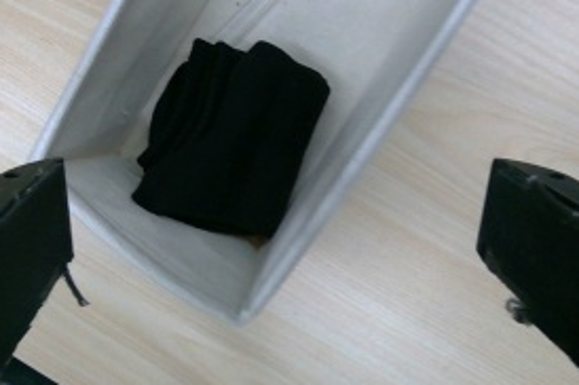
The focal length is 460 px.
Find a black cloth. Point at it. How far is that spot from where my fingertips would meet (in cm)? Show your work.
Where the fingertips would meet: at (270, 174), depth ~ 11.2 cm
Black cloth: at (241, 100), depth ~ 24.0 cm
Forward = object depth - fingertip depth = 24.0 - 11.2 = 12.8 cm
Right of the fingertips ~ -0.5 cm
Down from the fingertips ~ -3.1 cm
Straight-line distance = sqrt(forward**2 + right**2 + down**2) = sqrt(12.8**2 + (-0.5)**2 + (-3.1)**2) = 13.2 cm
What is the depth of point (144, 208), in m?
0.198
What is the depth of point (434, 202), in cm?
25.3
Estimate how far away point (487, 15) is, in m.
0.244
